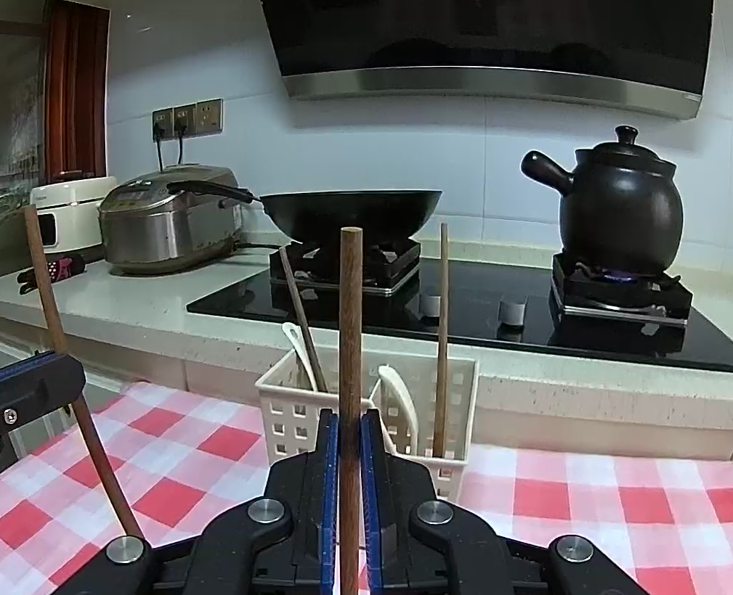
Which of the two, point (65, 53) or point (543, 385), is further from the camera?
point (65, 53)

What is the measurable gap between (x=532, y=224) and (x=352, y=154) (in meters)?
0.443

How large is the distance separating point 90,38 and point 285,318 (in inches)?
51.78

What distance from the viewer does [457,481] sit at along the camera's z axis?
0.279 meters

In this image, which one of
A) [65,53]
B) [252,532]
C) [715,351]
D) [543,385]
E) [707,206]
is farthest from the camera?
[65,53]

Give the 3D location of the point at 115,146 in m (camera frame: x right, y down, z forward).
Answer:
(-0.805, -0.500, 1.228)

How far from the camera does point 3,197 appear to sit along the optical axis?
3.377 ft

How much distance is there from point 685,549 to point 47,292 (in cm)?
48.3

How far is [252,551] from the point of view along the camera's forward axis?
6.4 centimetres

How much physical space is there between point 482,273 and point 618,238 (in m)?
0.299

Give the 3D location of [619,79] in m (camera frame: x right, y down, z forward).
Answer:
(0.498, -0.430, 0.702)

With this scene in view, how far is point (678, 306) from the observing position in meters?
0.545

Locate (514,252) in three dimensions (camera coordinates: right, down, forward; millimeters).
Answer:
(326, -101, 947)

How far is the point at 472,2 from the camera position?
0.689 m

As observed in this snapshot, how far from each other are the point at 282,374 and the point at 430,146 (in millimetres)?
776

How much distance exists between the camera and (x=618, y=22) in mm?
619

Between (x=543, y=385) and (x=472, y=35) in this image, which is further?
(x=472, y=35)

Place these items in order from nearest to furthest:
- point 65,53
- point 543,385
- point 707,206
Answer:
point 543,385, point 707,206, point 65,53

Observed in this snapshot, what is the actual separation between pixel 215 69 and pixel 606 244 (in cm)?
104.9

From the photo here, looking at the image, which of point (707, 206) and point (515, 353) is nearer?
point (515, 353)

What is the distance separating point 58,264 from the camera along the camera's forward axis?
2.676 ft

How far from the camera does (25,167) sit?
1.087 metres

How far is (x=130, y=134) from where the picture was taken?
1.198 m
